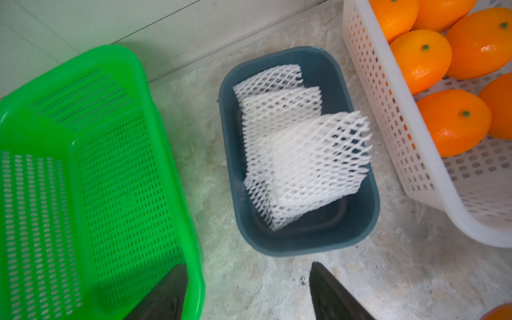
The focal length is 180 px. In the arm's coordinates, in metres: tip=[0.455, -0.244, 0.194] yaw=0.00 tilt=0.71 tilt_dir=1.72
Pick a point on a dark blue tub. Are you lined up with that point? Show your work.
Dark blue tub: pixel (304, 247)
Where the gripper would land if lowered straight down: (264, 233)
Error right in the image ≈ 0.047 m
Error up in the image ≈ -0.009 m
Image right, in the arm's axes = (cos(yaw), sin(yaw)) = (cos(0.00), sin(0.00)) = (1.000, 0.000)
Image up, in the arm's axes = (-sin(yaw), cos(yaw)) = (0.000, 1.000)
Move = error right × image right + error up × image up = 0.047 × (1.000, 0.000) + (-0.009) × (0.000, 1.000) = (0.047, -0.009) m
New position = tip + move = (0.455, -0.244) + (0.047, -0.009) = (0.502, -0.253) m
Distance to move = √(0.047² + (-0.009)²) = 0.048 m
Lined up (within 0.02 m)? 0.048 ≥ 0.02, so no
